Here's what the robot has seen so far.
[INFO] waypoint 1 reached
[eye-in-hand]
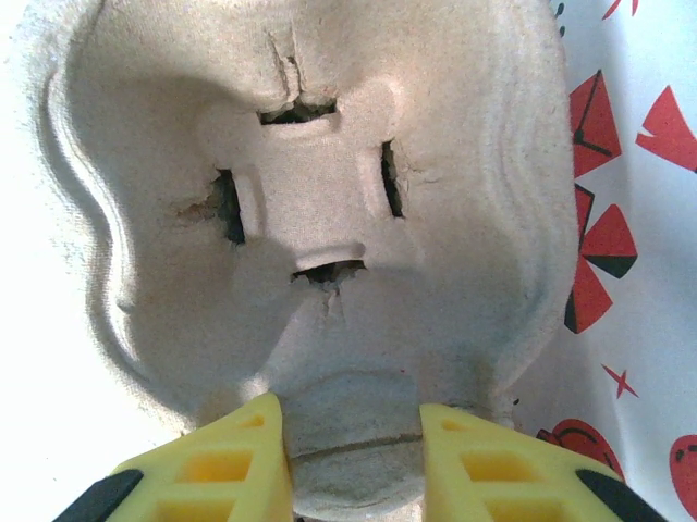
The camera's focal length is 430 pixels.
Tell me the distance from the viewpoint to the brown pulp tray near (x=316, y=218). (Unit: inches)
Roughly 4.5 inches
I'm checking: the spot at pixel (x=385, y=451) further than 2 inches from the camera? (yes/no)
Yes
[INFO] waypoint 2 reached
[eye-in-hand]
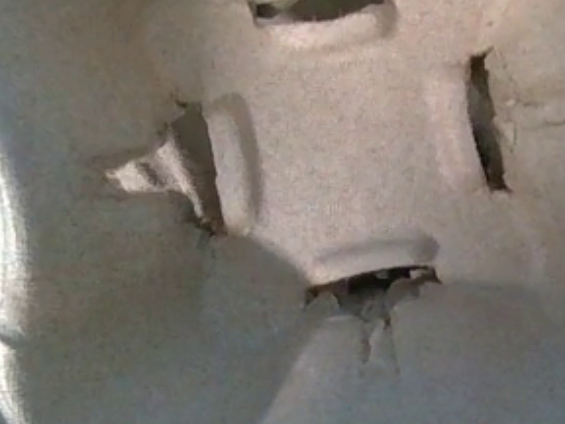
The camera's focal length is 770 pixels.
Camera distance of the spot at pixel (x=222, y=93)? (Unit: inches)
Roughly 4.8 inches
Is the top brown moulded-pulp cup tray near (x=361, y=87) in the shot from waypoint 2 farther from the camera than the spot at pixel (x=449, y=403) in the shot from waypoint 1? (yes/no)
Yes
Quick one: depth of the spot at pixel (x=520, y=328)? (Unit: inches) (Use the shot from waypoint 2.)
Roughly 4.1 inches
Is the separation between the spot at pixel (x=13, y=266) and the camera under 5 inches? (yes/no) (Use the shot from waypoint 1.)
Yes
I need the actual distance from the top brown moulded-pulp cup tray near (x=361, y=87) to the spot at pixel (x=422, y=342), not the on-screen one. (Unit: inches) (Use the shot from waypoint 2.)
Roughly 1.6 inches
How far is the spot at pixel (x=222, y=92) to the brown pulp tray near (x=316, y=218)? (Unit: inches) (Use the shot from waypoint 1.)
Roughly 1.5 inches
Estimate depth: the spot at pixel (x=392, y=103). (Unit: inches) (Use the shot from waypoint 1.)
Roughly 4.1 inches
